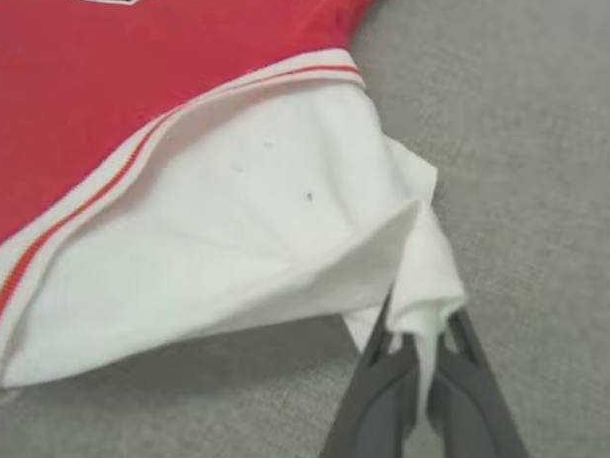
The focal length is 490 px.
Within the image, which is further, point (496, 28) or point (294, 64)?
point (496, 28)

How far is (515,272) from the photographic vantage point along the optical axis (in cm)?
16.4

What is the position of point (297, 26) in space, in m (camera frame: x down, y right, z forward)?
(-0.090, -0.002, 0.225)

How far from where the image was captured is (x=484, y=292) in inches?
6.33

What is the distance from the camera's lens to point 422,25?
23.6 cm

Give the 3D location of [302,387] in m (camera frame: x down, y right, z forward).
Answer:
(0.049, -0.001, 0.150)

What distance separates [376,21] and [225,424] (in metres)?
0.190

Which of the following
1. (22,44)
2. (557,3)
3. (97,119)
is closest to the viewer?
(97,119)

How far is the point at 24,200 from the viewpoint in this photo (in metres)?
0.176

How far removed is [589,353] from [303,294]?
0.102 metres

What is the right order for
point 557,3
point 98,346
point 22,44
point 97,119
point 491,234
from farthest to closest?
point 557,3, point 22,44, point 97,119, point 491,234, point 98,346

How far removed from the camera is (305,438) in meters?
0.143

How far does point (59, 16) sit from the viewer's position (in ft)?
0.760

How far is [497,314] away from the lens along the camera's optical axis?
6.15 inches

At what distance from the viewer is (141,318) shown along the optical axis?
145 mm

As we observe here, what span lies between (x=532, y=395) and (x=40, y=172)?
179mm

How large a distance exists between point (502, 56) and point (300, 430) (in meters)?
0.194

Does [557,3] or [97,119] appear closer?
[97,119]

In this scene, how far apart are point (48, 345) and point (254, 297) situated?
0.189 feet

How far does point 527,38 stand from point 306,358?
0.647 ft

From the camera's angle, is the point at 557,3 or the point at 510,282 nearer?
the point at 510,282

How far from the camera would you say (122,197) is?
0.552 ft

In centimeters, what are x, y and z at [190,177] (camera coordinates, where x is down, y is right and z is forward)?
(-1.6, -3.6, 17.0)
